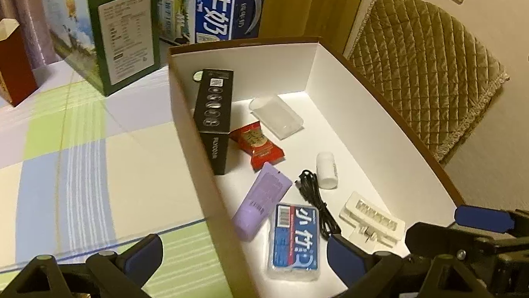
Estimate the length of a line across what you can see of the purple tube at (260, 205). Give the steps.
Physical size ≈ 3.6 cm
Opposite edges: (246, 195), (271, 213)
Apparent size = √((271 − 246)² + (213 − 195)²) = 31 px
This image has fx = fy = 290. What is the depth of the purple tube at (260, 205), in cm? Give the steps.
Depth = focal length × physical size / apparent size = 290 × 3.6 / 31 = 33.7 cm
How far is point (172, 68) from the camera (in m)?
0.33
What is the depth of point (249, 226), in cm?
30.7
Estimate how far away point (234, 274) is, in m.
0.23
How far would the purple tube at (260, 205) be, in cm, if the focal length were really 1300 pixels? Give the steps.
Depth = focal length × physical size / apparent size = 1300 × 3.6 / 31 = 151.0 cm
